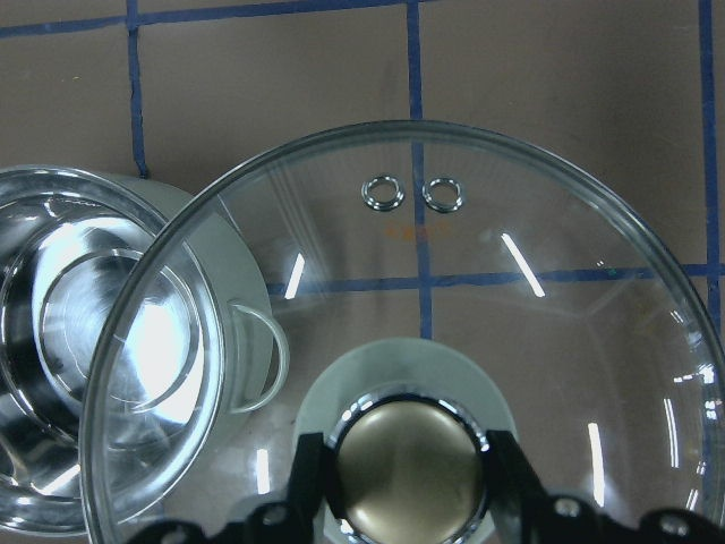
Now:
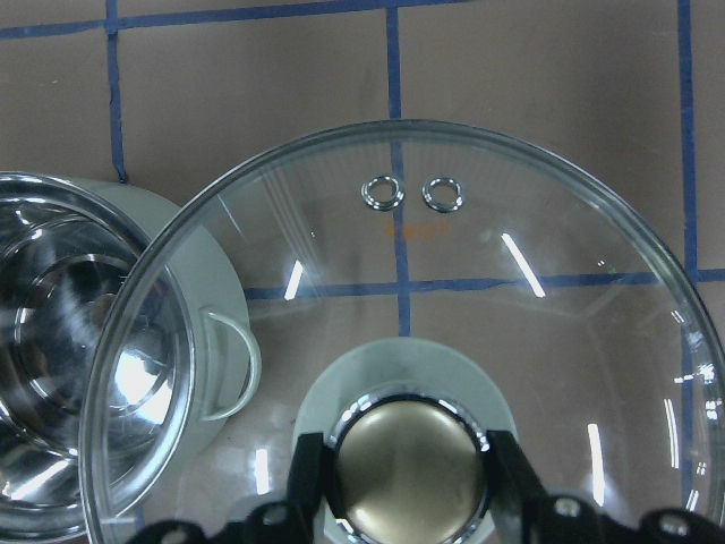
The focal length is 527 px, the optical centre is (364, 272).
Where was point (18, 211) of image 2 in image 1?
[47, 204]
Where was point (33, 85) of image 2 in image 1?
[54, 81]
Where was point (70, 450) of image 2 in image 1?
hidden
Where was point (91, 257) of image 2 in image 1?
[115, 252]
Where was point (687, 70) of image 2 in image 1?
[708, 64]
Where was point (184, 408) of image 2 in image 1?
[213, 401]
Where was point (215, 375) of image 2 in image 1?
[243, 368]
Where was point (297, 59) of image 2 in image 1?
[318, 54]
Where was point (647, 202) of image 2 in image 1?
[668, 195]
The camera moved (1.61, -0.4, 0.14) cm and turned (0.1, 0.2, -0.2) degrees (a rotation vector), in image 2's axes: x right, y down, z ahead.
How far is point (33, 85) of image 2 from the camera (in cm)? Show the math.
In image 1: (54, 81)
Lens distortion: small
With the camera's turn undone = (54, 81) rotated by (-0.1, -0.2, 0.2) degrees = (52, 81)
Parallax in x = 52 - 33 = 19 px
Pixels from centre = 52 - 364 = -312 px
Depth = (focal length · move right - pixels from centre · move ahead) / parallax = (527 · 1.61 - (-312) · 0.14) / 19 = (848.47 - (-43.68)) / 19 = 892.15 / 19 = 47.0 cm
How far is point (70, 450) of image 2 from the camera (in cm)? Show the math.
In image 1: hidden, so can't triangulate
Depth by eye ≈ 41.7 cm
